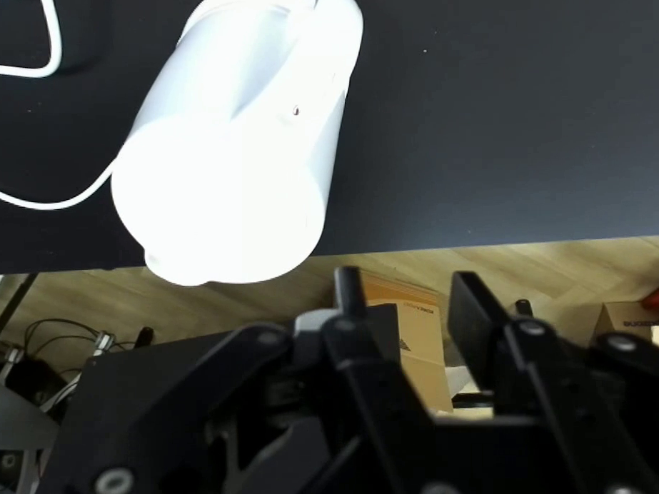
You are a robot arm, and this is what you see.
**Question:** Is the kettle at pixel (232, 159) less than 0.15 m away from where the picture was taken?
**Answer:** no

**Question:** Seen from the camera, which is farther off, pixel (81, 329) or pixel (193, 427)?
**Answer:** pixel (81, 329)

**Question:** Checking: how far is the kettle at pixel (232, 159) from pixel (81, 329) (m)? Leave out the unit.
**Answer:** 2.23

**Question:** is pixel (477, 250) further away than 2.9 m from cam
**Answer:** no

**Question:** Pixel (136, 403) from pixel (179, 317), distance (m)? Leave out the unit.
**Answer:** 1.22

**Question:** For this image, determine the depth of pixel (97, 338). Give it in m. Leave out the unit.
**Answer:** 2.23

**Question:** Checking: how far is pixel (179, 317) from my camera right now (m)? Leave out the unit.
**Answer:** 2.10

